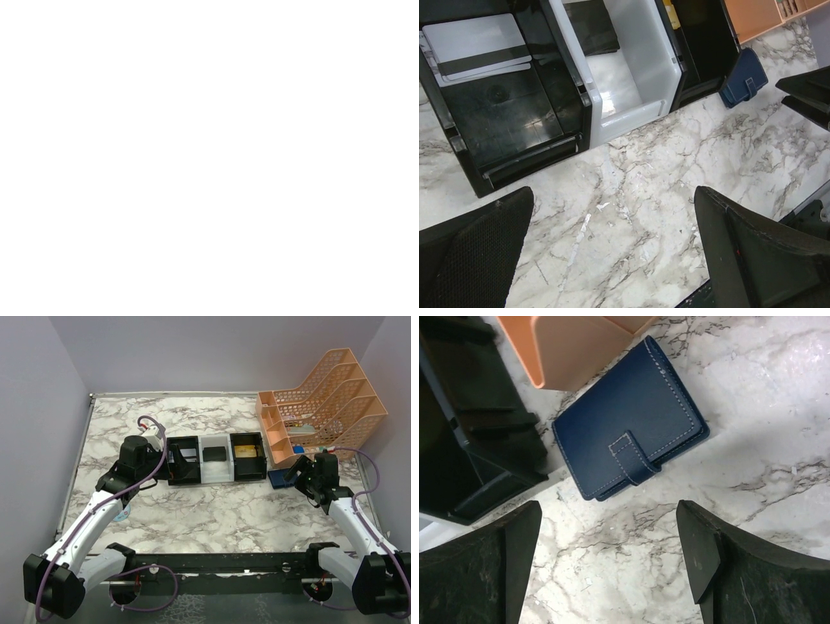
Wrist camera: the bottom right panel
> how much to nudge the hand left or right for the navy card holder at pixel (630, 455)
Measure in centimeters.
Looks like 1.3 centimeters to the right.
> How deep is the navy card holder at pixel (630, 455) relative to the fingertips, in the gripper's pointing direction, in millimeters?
Estimated 47 millimeters.
